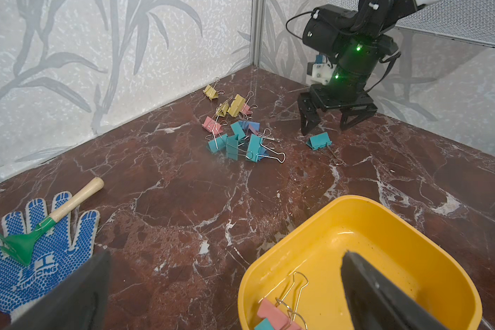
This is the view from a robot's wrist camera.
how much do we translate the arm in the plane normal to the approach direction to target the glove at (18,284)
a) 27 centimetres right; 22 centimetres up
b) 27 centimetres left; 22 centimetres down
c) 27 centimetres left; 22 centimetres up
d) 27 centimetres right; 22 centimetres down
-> b
